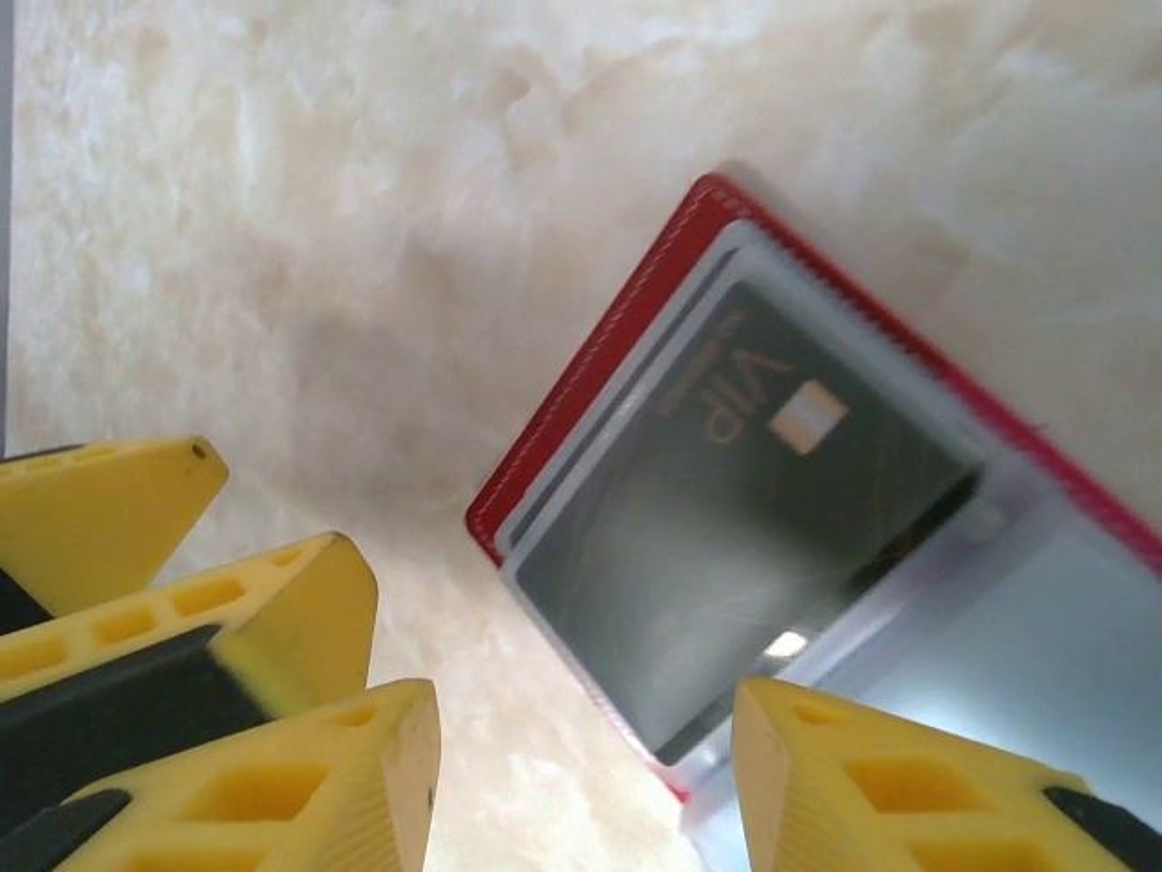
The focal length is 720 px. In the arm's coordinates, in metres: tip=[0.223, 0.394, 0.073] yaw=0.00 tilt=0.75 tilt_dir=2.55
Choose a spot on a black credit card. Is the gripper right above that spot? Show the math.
Black credit card: pixel (768, 480)
Spot straight below the gripper: (755, 616)
Error right in the picture ≈ 0.003 m
Error up in the picture ≈ 0.026 m
Picture right, in the arm's axes = (cos(yaw), sin(yaw)) = (cos(0.00), sin(0.00)) = (1.000, 0.000)
Picture up, in the arm's axes = (-sin(yaw), cos(yaw)) = (0.000, 1.000)
Move = error right * picture right + error up * picture up = 0.003 * (1.000, 0.000) + 0.026 * (0.000, 1.000) = (0.003, 0.026) m
New position = tip + move = (0.223, 0.394) + (0.003, 0.026) = (0.226, 0.420) m
Distance to move = sqrt(0.003^2 + 0.026^2) = 0.026 m
Lined up (within 0.02 m)? 0.026 >= 0.02, so no
